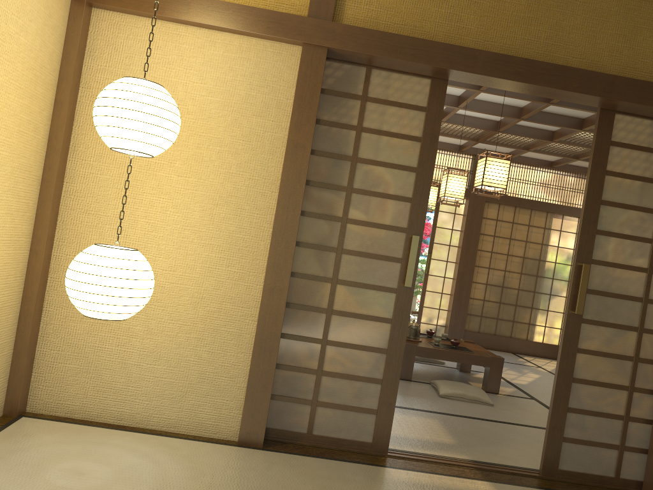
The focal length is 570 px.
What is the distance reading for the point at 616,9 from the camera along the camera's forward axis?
3.27 m

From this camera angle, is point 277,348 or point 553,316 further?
point 553,316

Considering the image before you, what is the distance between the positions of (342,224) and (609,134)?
66.8 inches

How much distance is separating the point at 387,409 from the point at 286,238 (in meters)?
1.17

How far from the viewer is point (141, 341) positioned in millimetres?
3110

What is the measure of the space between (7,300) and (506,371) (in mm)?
5712

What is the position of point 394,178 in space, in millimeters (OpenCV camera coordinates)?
(399, -388, 3323)

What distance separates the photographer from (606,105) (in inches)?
131

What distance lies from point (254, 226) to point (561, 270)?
6942 millimetres

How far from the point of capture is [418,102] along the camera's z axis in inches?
131

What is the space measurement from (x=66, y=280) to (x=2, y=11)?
1.16 metres

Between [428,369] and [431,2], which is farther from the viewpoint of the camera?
[428,369]

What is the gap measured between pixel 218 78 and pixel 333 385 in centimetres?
186

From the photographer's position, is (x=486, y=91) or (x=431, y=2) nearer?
(x=431, y=2)

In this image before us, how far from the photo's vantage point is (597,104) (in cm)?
332

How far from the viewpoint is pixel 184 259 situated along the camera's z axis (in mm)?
3123

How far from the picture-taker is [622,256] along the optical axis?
134 inches

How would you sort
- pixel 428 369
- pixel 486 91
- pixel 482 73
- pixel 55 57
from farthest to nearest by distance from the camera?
pixel 428 369, pixel 486 91, pixel 482 73, pixel 55 57

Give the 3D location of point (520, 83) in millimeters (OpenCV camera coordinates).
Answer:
(1092, -908, 3190)

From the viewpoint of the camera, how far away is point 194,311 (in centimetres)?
313

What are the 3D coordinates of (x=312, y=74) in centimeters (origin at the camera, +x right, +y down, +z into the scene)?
(-8, -94, 311)

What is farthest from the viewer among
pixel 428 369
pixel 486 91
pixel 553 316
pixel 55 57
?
pixel 553 316

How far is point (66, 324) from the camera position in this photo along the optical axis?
3086mm
